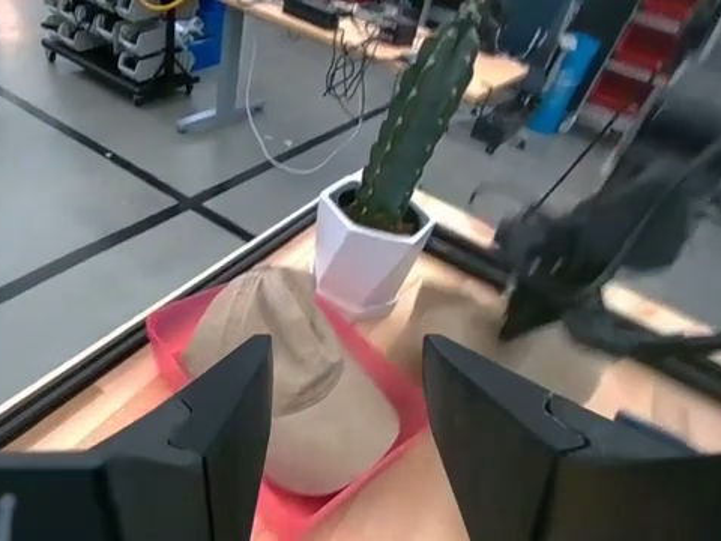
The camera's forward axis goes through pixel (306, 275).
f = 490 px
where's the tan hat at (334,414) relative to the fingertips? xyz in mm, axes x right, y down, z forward [14, 102, 314]
